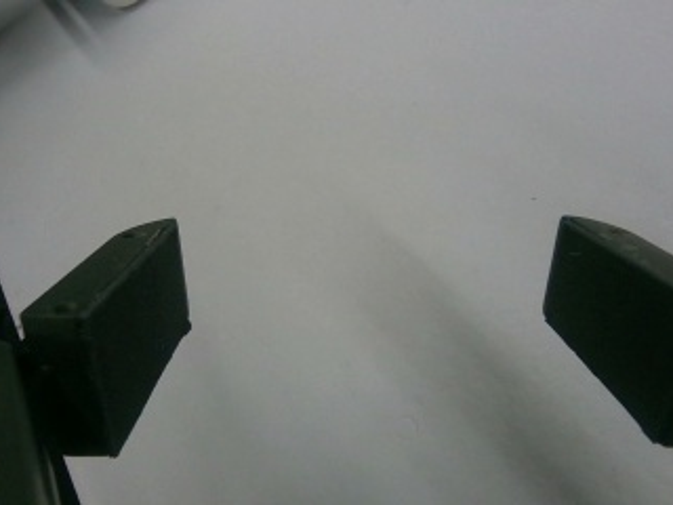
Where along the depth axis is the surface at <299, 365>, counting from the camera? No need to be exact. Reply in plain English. Estimated at 157 mm.
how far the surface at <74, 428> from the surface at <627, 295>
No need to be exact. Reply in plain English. Just about 93 mm.
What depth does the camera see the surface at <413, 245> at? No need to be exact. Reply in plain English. The depth is 168 mm.
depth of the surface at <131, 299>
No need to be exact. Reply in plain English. It's 78 mm away.
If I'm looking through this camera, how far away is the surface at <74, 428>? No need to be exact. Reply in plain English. Roughly 70 mm.
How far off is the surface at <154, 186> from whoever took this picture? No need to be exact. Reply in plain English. The camera is 225 mm from the surface at <154, 186>.
